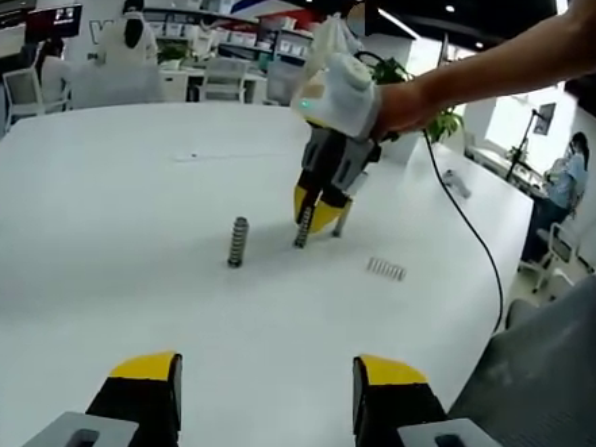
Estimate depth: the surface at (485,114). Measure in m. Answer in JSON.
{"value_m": 4.191}
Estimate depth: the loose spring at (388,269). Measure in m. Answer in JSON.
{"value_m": 0.373}
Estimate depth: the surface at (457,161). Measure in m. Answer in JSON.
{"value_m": 1.427}
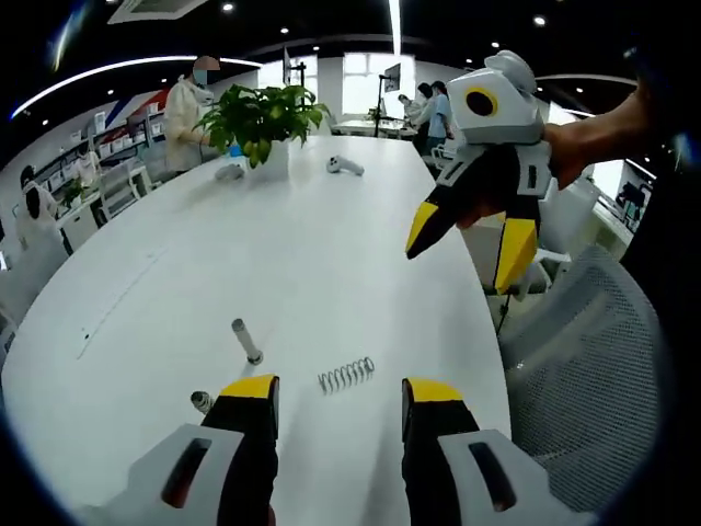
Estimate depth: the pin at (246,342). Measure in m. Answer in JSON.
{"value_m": 0.191}
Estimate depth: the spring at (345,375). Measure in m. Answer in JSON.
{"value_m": 0.205}
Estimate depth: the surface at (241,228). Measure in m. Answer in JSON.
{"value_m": 0.423}
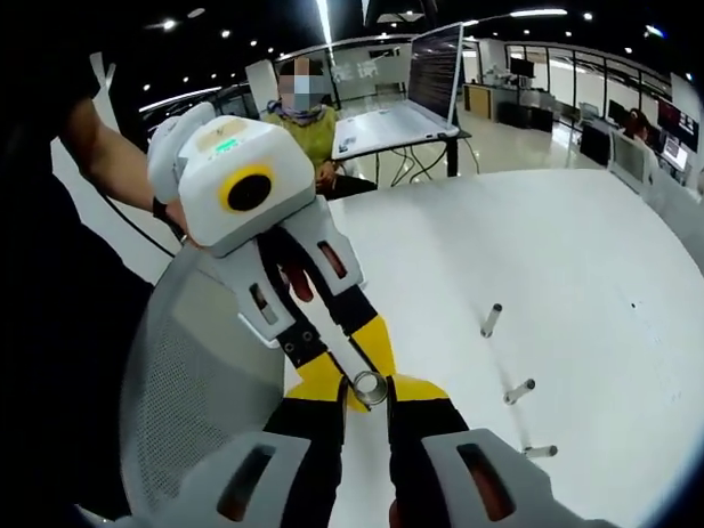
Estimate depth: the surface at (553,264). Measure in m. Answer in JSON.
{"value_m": 0.307}
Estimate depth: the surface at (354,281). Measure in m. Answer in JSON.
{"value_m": 0.140}
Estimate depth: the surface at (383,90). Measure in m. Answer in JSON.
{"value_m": 4.357}
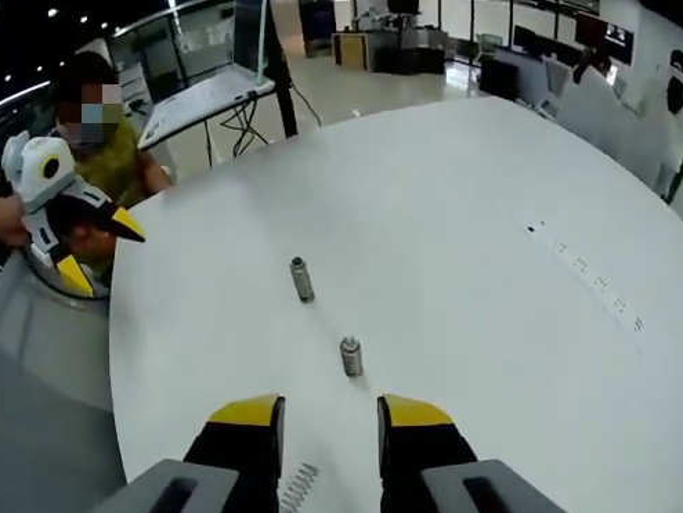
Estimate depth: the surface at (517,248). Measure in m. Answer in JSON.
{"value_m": 0.340}
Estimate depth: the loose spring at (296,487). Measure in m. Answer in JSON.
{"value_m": 0.180}
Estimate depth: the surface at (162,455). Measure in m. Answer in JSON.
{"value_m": 0.193}
